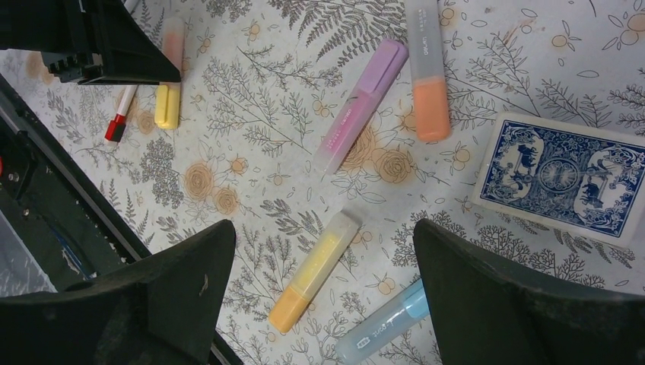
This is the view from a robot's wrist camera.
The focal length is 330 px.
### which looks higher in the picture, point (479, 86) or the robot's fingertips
point (479, 86)

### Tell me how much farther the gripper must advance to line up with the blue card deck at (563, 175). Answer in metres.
0.055 metres

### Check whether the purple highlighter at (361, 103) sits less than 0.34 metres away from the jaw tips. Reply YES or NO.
YES

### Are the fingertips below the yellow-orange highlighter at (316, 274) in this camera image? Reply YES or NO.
NO

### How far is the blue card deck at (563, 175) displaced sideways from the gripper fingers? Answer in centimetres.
right by 15.0 centimetres

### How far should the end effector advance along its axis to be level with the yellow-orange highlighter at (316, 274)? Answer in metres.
0.039 metres

